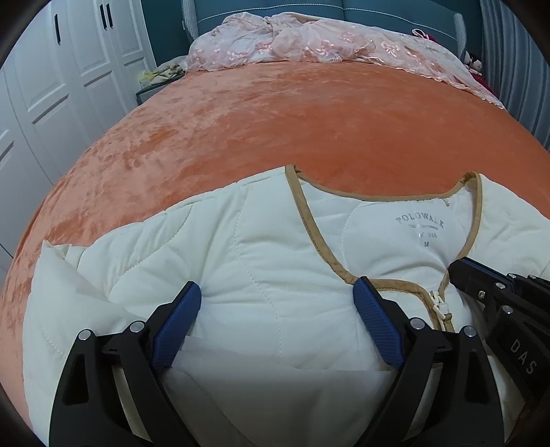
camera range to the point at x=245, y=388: 7 cm
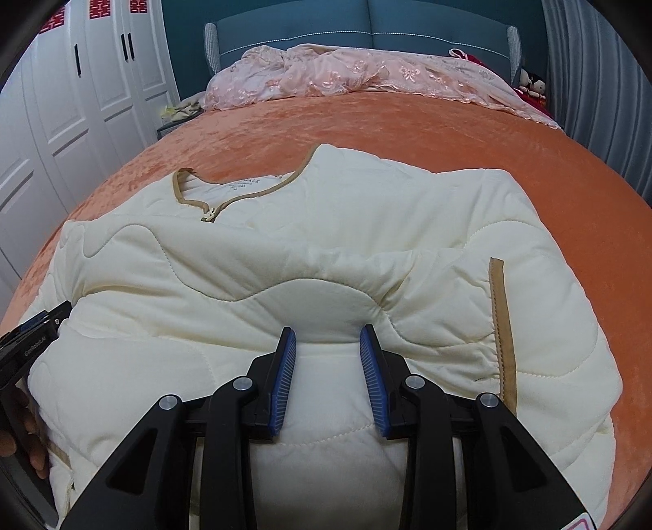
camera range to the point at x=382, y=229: 14 cm
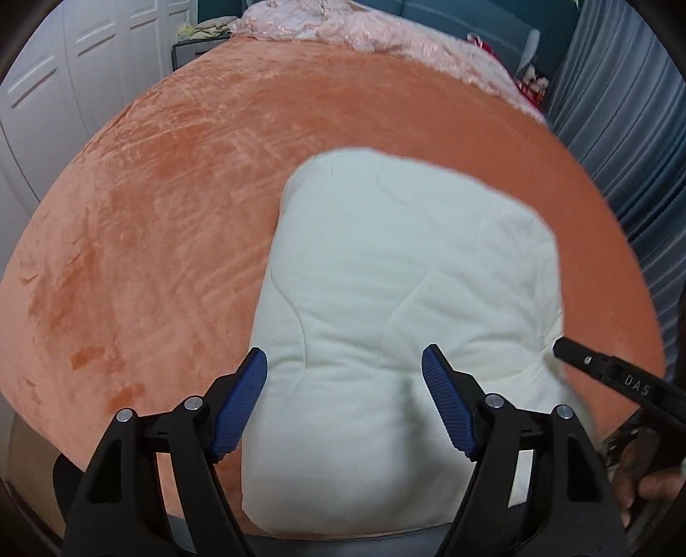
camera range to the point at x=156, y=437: 5 cm
